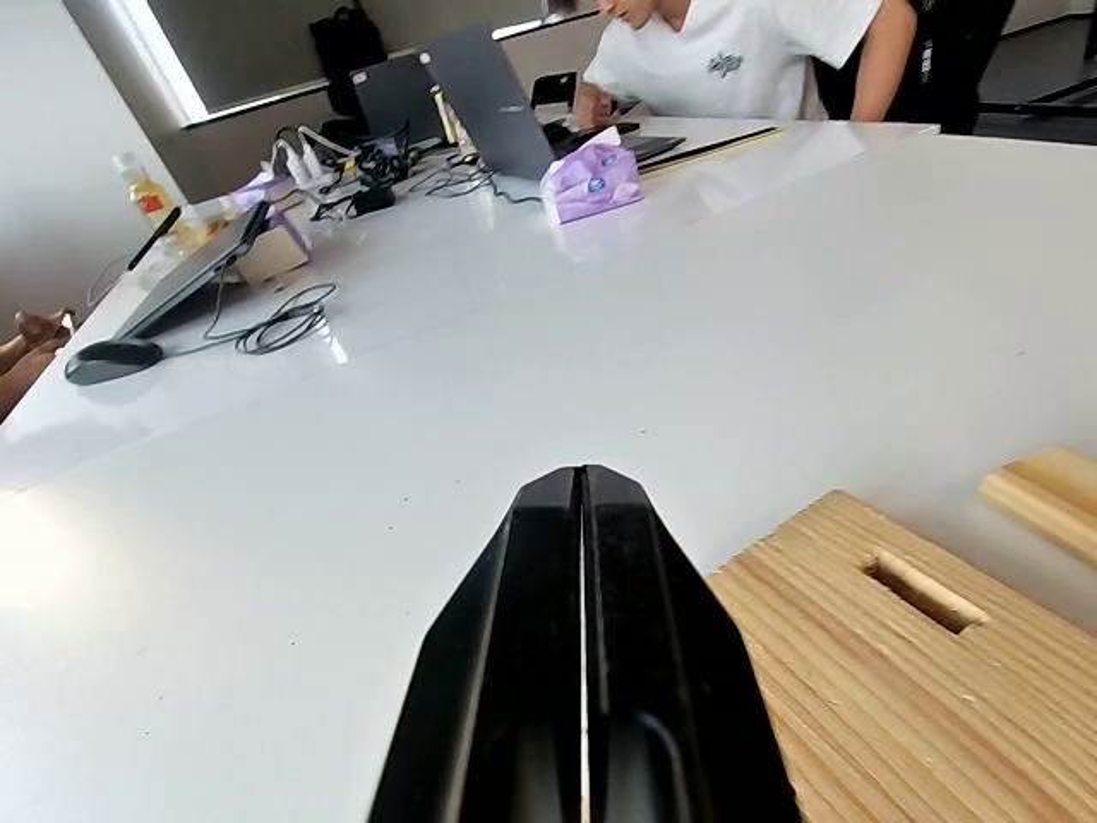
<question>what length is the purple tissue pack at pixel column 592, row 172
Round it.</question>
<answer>12cm or so.</answer>
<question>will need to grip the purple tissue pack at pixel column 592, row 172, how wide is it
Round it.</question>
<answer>Around 8cm across.</answer>
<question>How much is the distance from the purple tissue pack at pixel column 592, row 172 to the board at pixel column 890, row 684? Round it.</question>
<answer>About 65cm.</answer>
